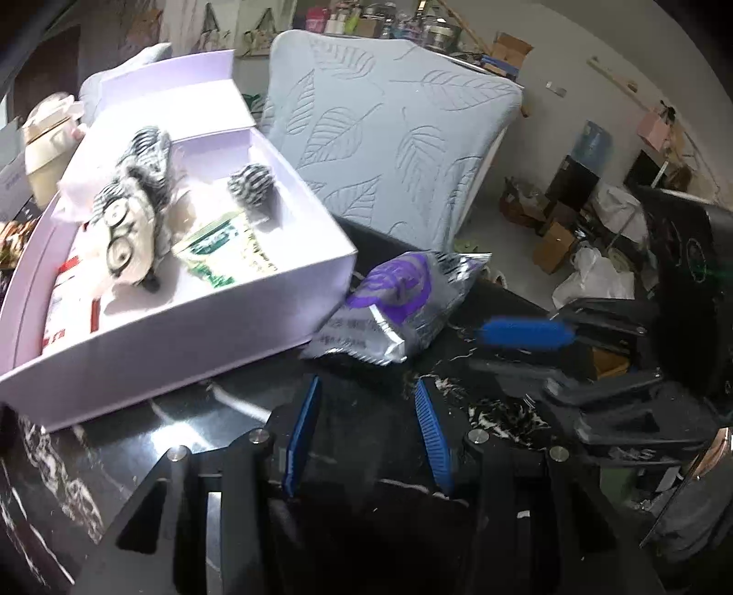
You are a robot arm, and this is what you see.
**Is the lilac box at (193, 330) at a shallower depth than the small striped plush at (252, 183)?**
yes

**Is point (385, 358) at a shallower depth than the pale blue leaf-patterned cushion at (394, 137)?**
yes

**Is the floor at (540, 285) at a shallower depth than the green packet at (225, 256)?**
no

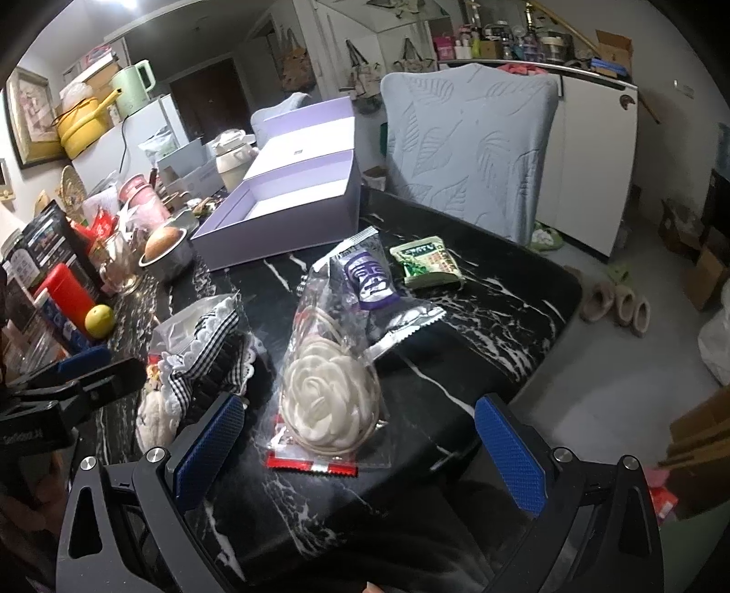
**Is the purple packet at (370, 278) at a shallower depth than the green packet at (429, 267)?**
yes

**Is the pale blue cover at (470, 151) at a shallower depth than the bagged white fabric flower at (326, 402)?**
no

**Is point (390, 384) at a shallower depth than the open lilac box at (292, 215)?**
yes

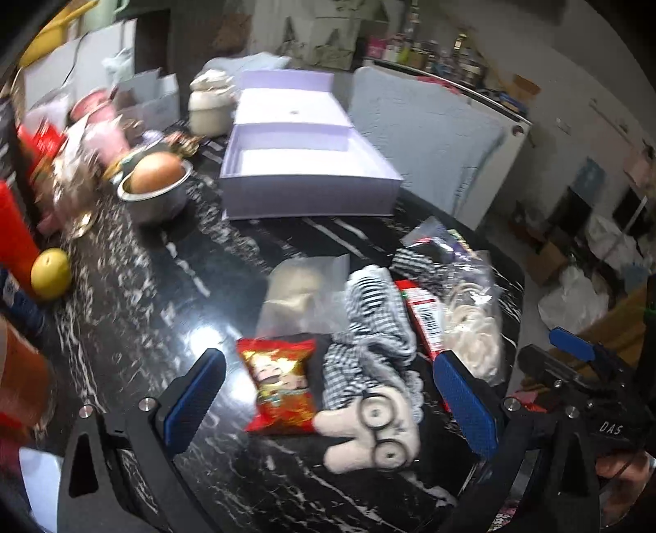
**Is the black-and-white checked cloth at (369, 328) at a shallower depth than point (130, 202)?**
yes

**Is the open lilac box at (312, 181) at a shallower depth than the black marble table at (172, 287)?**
no

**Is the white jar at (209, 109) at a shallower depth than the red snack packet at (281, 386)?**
no

